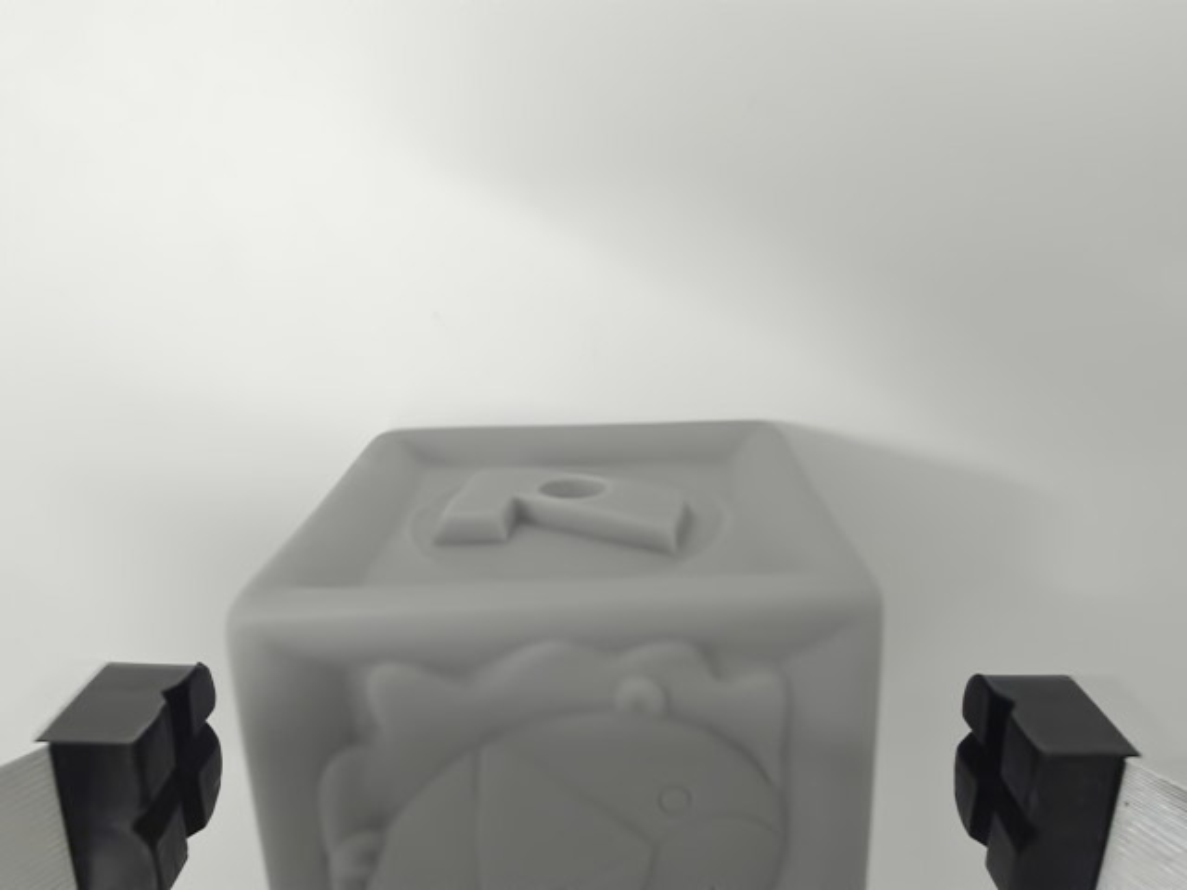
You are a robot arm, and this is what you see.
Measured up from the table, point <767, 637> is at 5.1 centimeters.
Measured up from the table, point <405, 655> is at 5.1 centimeters.
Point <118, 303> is 0.0 centimeters above the table.
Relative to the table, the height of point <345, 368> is 0.0 centimeters.
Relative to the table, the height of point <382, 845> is 5.3 centimeters.
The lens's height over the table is 12.3 centimeters.
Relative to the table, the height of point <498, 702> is 5.1 centimeters.
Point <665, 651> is 5.1 centimeters above the table.
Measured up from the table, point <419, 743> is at 5.1 centimeters.
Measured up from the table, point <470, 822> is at 5.2 centimeters.
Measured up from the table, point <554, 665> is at 5.1 centimeters.
